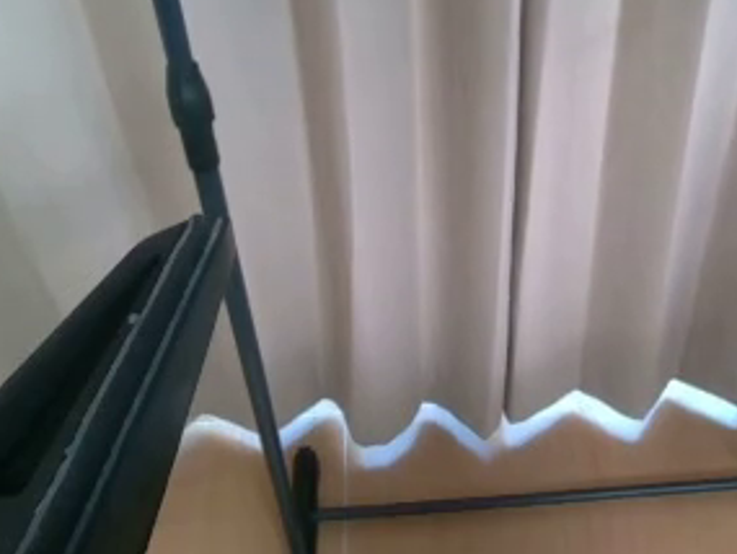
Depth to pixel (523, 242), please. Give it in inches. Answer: About 43.8 in from the camera.
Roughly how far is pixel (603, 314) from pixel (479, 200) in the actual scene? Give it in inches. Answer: Just about 13.9 in.
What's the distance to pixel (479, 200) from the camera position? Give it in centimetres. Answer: 107.1 cm.
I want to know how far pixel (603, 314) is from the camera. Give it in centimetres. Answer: 129.2 cm, roughly.
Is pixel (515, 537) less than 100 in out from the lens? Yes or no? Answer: Yes
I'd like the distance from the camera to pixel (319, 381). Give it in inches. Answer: 53.5 in from the camera.
